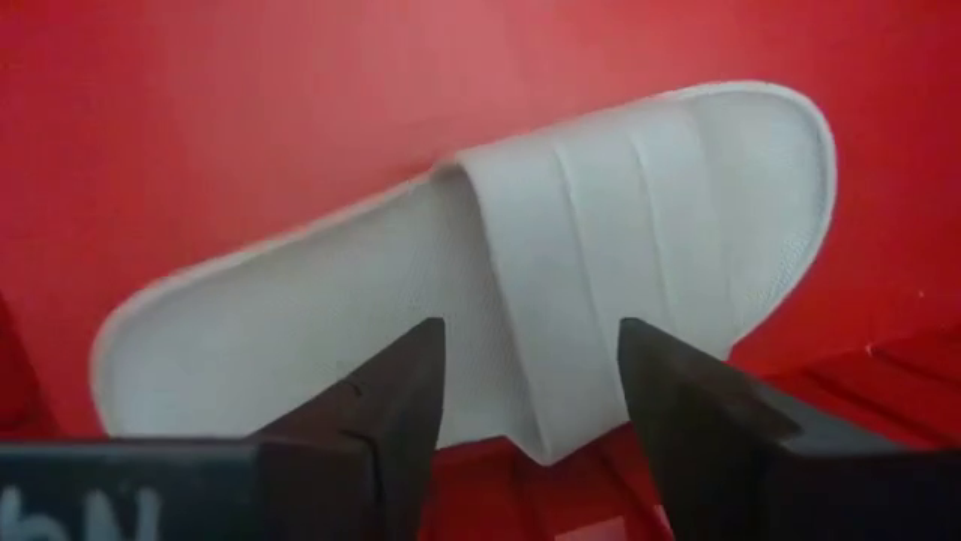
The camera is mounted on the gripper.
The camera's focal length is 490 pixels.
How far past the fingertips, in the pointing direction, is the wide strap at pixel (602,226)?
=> approximately 4.4 centimetres
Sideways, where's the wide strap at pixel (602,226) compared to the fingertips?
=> 2.6 centimetres right
